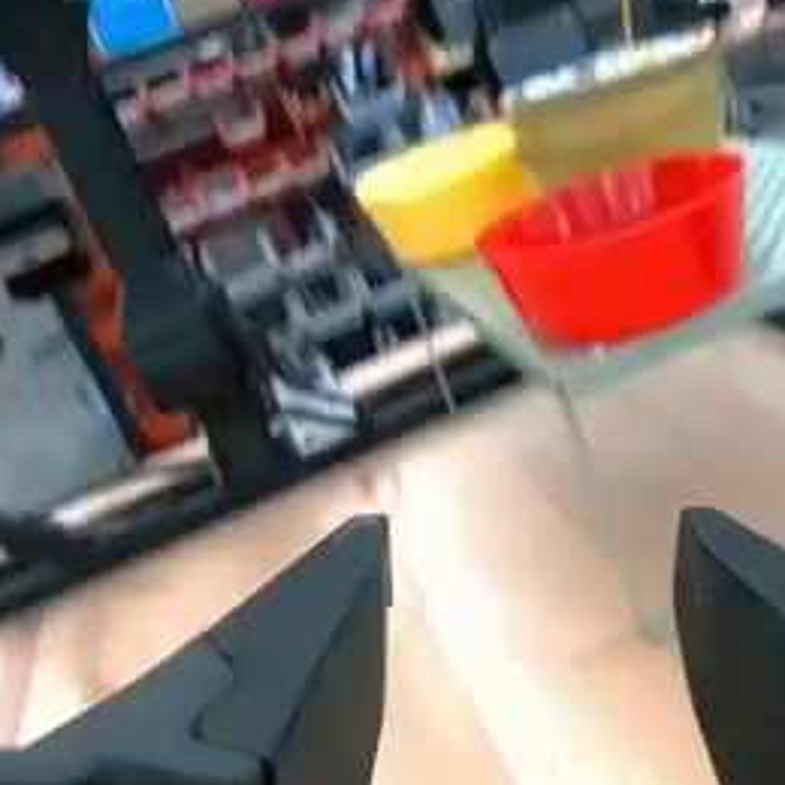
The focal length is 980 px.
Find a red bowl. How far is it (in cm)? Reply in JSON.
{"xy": [617, 258], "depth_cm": 37.6}
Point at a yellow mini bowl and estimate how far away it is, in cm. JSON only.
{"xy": [436, 194], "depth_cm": 58.5}
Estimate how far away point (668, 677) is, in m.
0.412
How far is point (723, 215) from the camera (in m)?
0.382
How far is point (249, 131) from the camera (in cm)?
221.2
